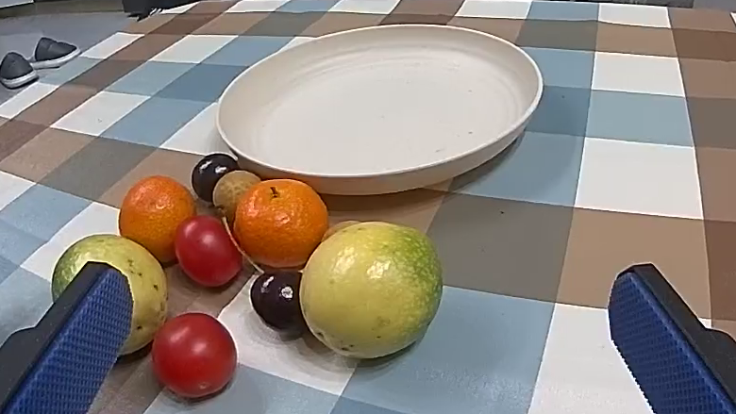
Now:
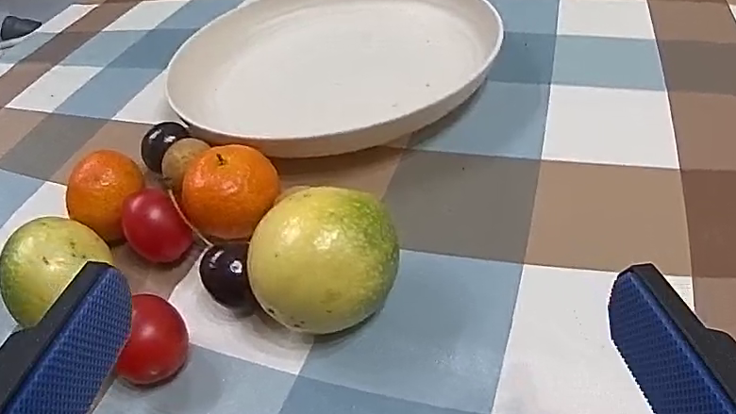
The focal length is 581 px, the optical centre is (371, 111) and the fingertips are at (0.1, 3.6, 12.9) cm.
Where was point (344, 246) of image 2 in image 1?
[395, 276]
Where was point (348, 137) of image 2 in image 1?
[394, 178]
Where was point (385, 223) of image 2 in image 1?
[433, 257]
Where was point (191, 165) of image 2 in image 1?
[243, 196]
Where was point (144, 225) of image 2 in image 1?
[196, 250]
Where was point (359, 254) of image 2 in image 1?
[408, 284]
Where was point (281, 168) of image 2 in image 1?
[330, 204]
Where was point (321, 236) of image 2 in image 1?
[374, 266]
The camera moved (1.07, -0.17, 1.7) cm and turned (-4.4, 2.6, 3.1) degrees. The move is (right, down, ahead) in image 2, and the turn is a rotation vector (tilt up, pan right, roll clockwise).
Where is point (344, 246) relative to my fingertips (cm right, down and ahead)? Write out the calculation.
In image 1: (395, 276)
Lens distortion: small
Without the rotation = (395, 276) rotated by (4.4, -2.6, -3.1) degrees = (376, 228)
Parallax in x = 376 - 344 = 32 px
Pixels from centre = 376 - 371 = 5 px
Depth = (focal length * move right - pixels from centre * move ahead) / parallax = (581 * 1.07 - 5 * 1.7) / 32 = (621.67 - 8.5) / 32 = 613.17 / 32 = 19.2 cm
Right of the camera = (x - centre x) * depth / focal length = (344 - 371) * 19.2 / 581 = -0.9 cm
Down from the camera = (y - centre y) * depth / focal length = (246 - 111) * 19.2 / 581 = 4.5 cm
From the fingertips = (right, down, depth) - fingertips = (-0.9, 4.5, 19.2) - (0.1, 3.6, 12.9) = (-1.0, 0.9, 6.3) cm
Between the fingers? no
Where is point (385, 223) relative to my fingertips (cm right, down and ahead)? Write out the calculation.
In image 1: (433, 257)
Lens distortion: small
Without the rotation = (433, 257) rotated by (4.4, -2.6, -3.1) degrees = (412, 207)
Parallax in x = 412 - 385 = 27 px
Pixels from centre = 412 - 371 = 41 px
Depth = (focal length * move right - pixels from centre * move ahead) / parallax = (581 * 1.07 - 41 * 1.7) / 27 = (621.67 - 69.7) / 27 = 551.97 / 27 = 20.4 cm
Right of the camera = (x - centre x) * depth / focal length = (385 - 371) * 20.4 / 581 = 0.5 cm
Down from the camera = (y - centre y) * depth / focal length = (223 - 111) * 20.4 / 581 = 3.9 cm
From the fingertips = (right, down, depth) - fingertips = (0.5, 3.9, 20.4) - (0.1, 3.6, 12.9) = (0.4, 0.3, 7.5) cm
Between the fingers? no
